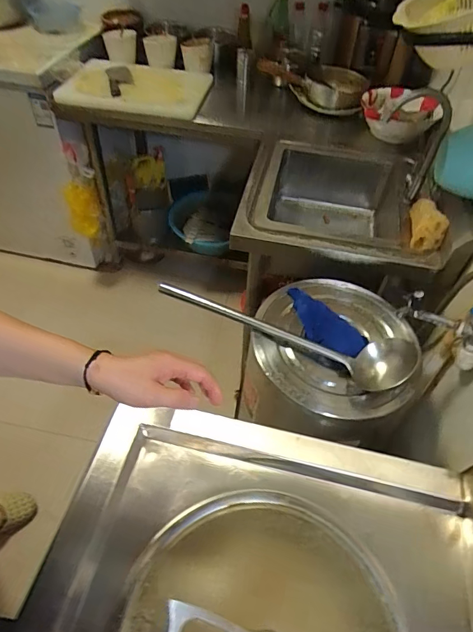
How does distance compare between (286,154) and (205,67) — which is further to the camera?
(205,67)

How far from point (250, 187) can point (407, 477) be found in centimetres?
71.8

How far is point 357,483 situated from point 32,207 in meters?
1.523

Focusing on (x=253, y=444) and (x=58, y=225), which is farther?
(x=58, y=225)

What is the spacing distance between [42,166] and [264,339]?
112.6 centimetres

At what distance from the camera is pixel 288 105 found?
1.350m

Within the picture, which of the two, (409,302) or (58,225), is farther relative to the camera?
(58,225)

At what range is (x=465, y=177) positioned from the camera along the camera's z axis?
0.864 m

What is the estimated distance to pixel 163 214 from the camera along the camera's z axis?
64.42 inches

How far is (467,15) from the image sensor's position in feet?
2.193

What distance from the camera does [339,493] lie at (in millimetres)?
605

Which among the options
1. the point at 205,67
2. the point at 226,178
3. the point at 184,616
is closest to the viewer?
the point at 184,616

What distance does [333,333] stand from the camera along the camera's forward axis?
789 millimetres

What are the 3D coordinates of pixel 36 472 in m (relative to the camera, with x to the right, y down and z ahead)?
(-0.612, 0.477, 1.283)

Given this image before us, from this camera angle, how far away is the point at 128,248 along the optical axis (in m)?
1.753

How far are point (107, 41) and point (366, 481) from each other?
147.7 cm

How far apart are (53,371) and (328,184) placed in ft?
3.359

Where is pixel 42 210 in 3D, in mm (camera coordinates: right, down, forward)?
(-735, -400, 1590)

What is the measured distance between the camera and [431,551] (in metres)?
0.577

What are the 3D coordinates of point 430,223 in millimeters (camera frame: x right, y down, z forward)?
(411, -195, 889)

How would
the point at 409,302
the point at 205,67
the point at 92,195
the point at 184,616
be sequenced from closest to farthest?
the point at 184,616, the point at 409,302, the point at 205,67, the point at 92,195

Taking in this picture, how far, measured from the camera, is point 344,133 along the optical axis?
1.265 meters
